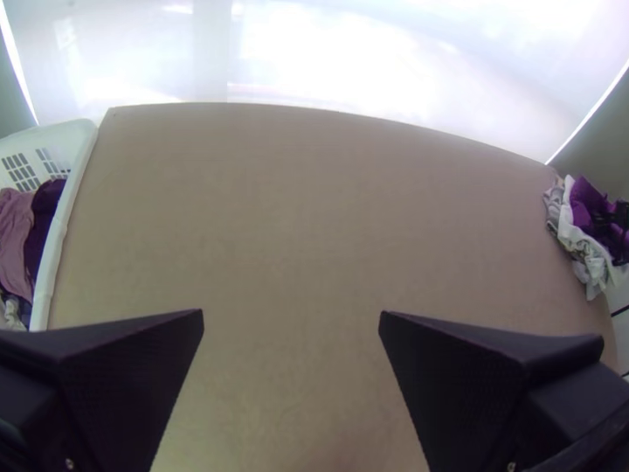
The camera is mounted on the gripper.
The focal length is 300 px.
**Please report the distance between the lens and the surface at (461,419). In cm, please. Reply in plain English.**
From where the picture was taken, the surface at (461,419) is about 5.9 cm away.

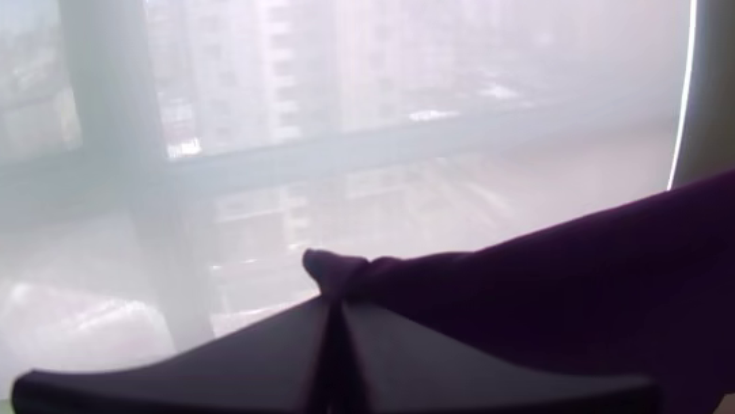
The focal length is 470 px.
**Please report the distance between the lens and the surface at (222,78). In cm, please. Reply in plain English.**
From where the picture was taken, the surface at (222,78) is about 69.2 cm away.

